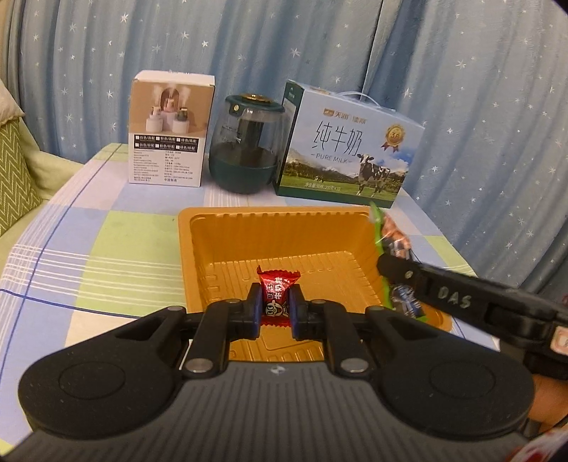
What's the distance between the spot at pixel [418, 76] and the spot at pixel [315, 132] (cm)? About 38.3 centimetres.
How far does the camera sit from the spot at pixel [282, 10] (cm)? About 52.2 centimetres.
Give the depth of the spot at pixel [315, 132] relative to the camera. [cm] About 43.0 centimetres.
I'm checking: the spot at pixel [271, 221] further than 80 centimetres from the camera? No.
distance the spot at pixel [282, 10] and the spot at pixel [215, 57]
[cm] About 22.4 centimetres.
Distance of the spot at pixel [215, 57] from the lens (cm)? About 60.0 centimetres.
Less than 55 centimetres from the camera: is that where the spot at pixel [100, 203] is? Yes.
